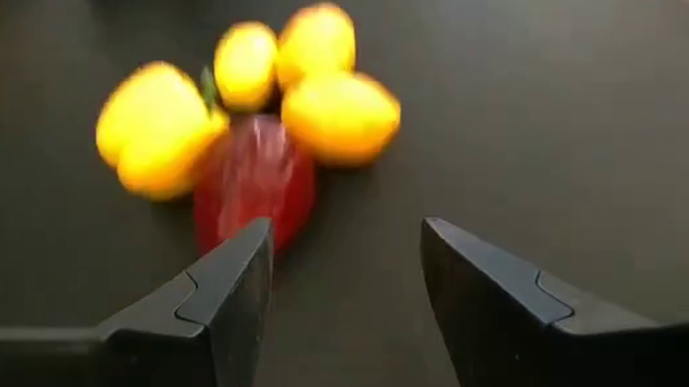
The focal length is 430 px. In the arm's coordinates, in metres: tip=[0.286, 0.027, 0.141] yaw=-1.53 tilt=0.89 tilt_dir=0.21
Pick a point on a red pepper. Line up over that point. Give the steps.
Red pepper: at (256, 184)
Where the gripper would land: (392, 333)
Offset right in the picture ≈ -0.069 m
Offset up in the picture ≈ 0.077 m
Picture right, in the arm's axes = (cos(yaw), sin(yaw)) = (cos(-1.53), sin(-1.53)) = (0.041, -0.999)
Picture up, in the arm's axes = (-sin(yaw), cos(yaw)) = (0.999, 0.041)
Move = offset right × picture right + offset up × picture up = -0.069 × (0.041, -0.999) + 0.077 × (0.999, 0.041) = (0.074, 0.072) m
Goal = tip + move = (0.286, 0.027) + (0.074, 0.072) = (0.360, 0.099) m
Distance to move = √(0.074² + 0.072²) = 0.103 m
Lined up already (within 0.02 m)? 0.103 ≥ 0.02, so no
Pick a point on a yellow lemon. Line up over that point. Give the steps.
Yellow lemon: at (247, 47)
Where the gripper would land: (392, 333)
Offset right in the picture ≈ -0.091 m
Offset up in the picture ≈ 0.204 m
Picture right, in the arm's axes = (cos(yaw), sin(yaw)) = (cos(-1.53), sin(-1.53)) = (0.041, -0.999)
Picture up, in the arm's axes = (-sin(yaw), cos(yaw)) = (0.999, 0.041)
Move = offset right × picture right + offset up × picture up = -0.091 × (0.041, -0.999) + 0.204 × (0.999, 0.041) = (0.200, 0.099) m
Goal = tip + move = (0.286, 0.027) + (0.200, 0.099) = (0.486, 0.126) m
Distance to move = √(0.200² + 0.099²) = 0.223 m
Lined up already (within 0.02 m)? 0.223 ≥ 0.02, so no
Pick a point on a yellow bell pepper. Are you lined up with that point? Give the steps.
Yellow bell pepper: at (159, 126)
Where the gripper would land: (392, 333)
Offset right in the picture ≈ -0.139 m
Offset up in the picture ≈ 0.124 m
Picture right, in the arm's axes = (cos(yaw), sin(yaw)) = (cos(-1.53), sin(-1.53)) = (0.041, -0.999)
Picture up, in the arm's axes = (-sin(yaw), cos(yaw)) = (0.999, 0.041)
Move = offset right × picture right + offset up × picture up = -0.139 × (0.041, -0.999) + 0.124 × (0.999, 0.041) = (0.118, 0.144) m
Goal = tip + move = (0.286, 0.027) + (0.118, 0.144) = (0.404, 0.171) m
Distance to move = √(0.118² + 0.144²) = 0.186 m
Lined up (within 0.02 m)? 0.186 ≥ 0.02, so no
